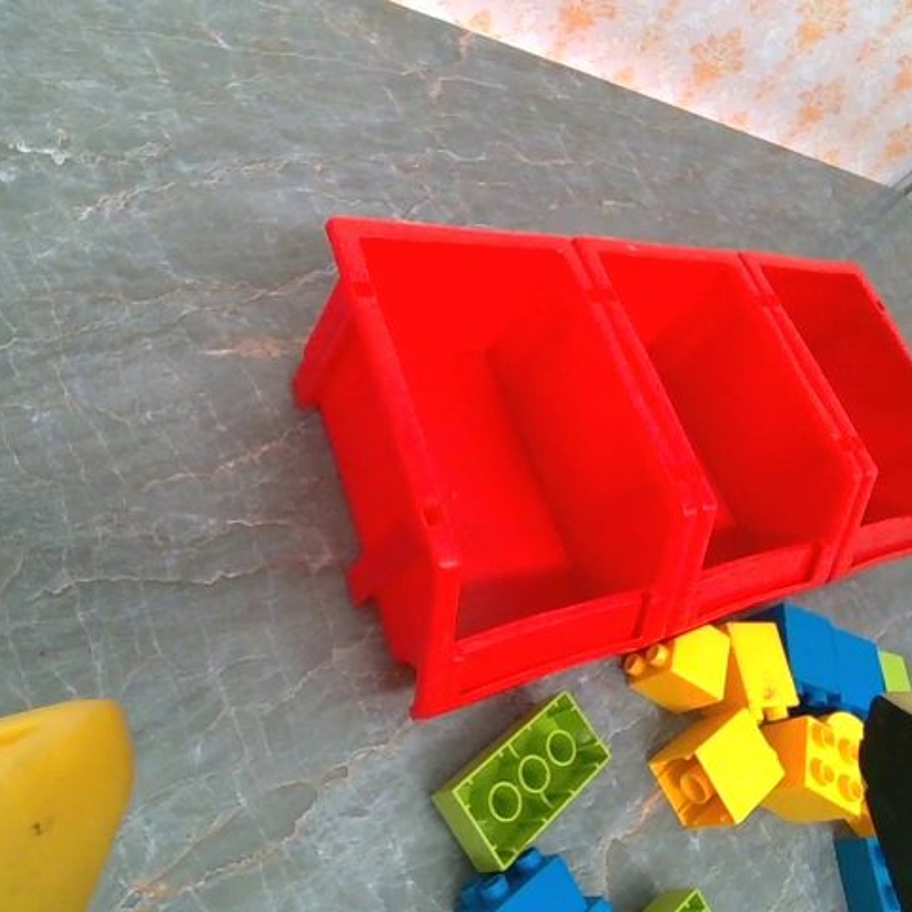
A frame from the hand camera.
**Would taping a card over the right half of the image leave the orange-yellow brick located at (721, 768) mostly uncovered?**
No.

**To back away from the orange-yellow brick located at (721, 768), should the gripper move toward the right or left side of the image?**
Left.

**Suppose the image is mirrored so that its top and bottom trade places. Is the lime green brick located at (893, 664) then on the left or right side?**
Right.

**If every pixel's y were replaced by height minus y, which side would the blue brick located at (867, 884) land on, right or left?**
Right.

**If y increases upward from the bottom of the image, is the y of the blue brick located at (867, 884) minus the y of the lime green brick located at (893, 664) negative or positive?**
Negative.

